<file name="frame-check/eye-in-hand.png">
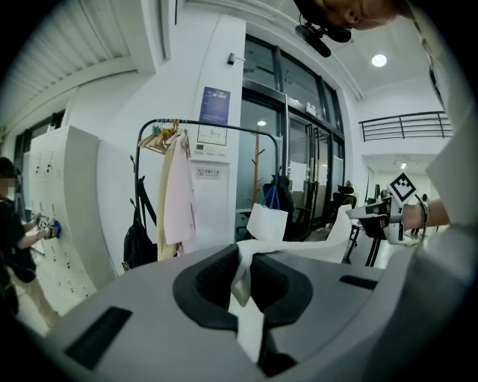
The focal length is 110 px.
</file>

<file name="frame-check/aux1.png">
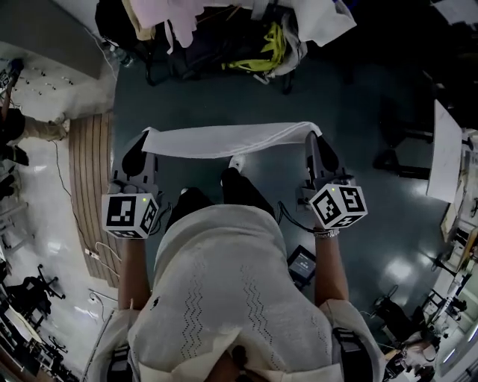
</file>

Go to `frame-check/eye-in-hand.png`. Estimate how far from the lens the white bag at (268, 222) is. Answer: 33.0 inches
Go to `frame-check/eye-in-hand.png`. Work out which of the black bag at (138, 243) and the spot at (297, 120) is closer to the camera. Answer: the black bag at (138, 243)
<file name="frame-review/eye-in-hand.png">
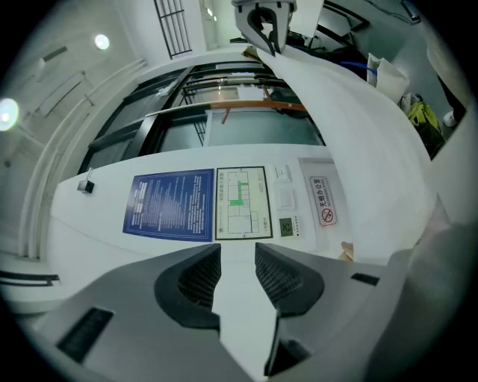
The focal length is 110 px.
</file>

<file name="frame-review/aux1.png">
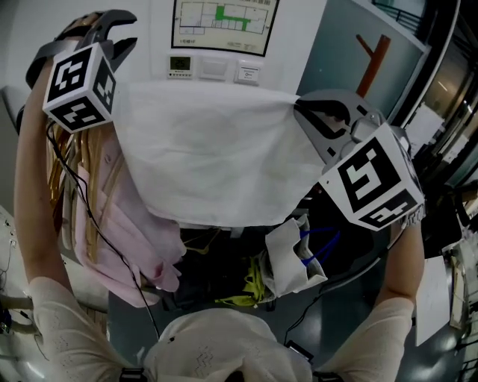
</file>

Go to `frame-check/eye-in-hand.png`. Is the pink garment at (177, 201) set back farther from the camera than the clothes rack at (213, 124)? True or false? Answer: false
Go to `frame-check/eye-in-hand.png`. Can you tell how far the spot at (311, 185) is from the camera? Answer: 83.6 inches
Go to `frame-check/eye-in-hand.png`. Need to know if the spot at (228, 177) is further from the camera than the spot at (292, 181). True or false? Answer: false
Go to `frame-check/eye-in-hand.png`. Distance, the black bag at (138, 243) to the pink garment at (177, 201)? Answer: 19.8 inches
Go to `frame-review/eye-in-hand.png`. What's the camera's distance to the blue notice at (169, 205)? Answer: 16.7 inches
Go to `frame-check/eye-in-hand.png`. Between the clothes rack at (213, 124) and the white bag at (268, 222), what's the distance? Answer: 32.7 inches
